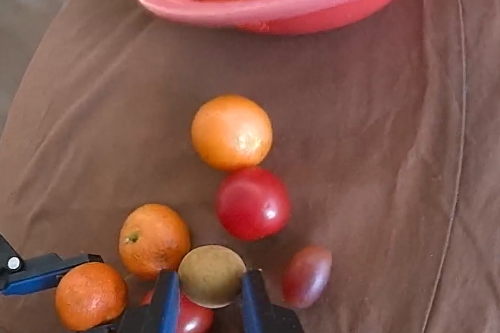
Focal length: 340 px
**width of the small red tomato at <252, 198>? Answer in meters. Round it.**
0.03 meters

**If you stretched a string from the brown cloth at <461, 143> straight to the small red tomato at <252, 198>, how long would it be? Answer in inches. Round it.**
4 inches

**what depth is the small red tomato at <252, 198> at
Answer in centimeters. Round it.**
13 centimeters

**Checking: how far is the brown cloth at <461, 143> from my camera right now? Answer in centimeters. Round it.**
11 centimeters

